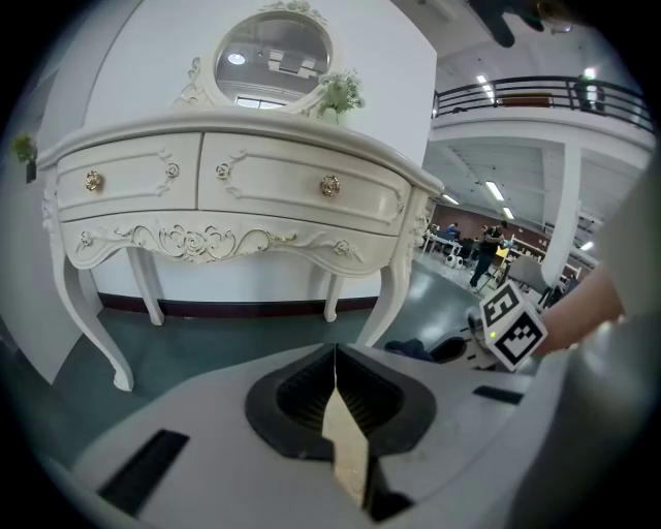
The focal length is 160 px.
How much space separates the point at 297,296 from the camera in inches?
33.41

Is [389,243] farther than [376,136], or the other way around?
[376,136]

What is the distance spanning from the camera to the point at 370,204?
26.1 centimetres

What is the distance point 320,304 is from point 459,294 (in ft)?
7.073

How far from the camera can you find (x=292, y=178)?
0.217 metres

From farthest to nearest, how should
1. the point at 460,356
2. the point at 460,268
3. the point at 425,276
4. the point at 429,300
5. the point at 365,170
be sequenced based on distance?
the point at 460,268 → the point at 425,276 → the point at 429,300 → the point at 365,170 → the point at 460,356

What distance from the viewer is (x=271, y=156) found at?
0.639 ft

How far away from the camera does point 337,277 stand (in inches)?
29.23

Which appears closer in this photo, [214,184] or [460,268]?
[214,184]

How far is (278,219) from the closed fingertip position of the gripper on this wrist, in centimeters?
20.4

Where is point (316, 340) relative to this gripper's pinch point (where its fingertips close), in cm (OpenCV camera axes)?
(-9.1, 34.3, 65.5)

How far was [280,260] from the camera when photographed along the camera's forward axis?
0.732m

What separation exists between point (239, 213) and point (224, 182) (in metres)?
0.053

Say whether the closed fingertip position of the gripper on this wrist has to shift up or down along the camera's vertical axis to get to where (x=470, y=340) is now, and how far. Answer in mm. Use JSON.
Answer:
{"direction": "down", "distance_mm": 62}

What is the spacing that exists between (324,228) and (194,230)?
8.44 inches

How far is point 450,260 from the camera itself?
405.5 cm

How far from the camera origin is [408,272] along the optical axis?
1.318ft

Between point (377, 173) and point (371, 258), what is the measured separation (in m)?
0.165

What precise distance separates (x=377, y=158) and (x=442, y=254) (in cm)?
612.6

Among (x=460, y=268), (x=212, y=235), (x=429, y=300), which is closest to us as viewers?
(x=212, y=235)

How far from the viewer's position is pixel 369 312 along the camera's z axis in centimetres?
105.4

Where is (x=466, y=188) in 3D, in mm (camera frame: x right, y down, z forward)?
(4487, -2562, 3941)

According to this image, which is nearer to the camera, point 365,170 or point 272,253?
point 365,170

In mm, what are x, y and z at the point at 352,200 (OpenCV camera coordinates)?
(34, -108, 251)

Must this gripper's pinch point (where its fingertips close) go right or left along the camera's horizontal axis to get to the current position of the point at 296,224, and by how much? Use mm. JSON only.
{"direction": "left", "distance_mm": 66}

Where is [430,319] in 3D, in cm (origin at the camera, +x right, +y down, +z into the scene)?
(87.6, 49.3, 121.9)

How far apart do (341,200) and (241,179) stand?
0.161 metres
